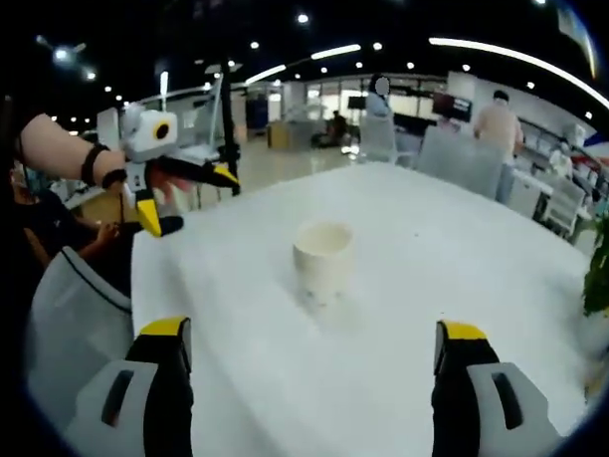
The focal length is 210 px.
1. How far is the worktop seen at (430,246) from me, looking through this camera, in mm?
approx. 408 millimetres
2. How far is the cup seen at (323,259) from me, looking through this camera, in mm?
approx. 226 millimetres
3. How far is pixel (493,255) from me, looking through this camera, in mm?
approx. 358 millimetres
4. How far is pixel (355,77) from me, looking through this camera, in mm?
approx. 4572 millimetres
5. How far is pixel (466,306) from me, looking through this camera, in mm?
approx. 258 millimetres
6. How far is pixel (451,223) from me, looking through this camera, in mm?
approx. 494 millimetres
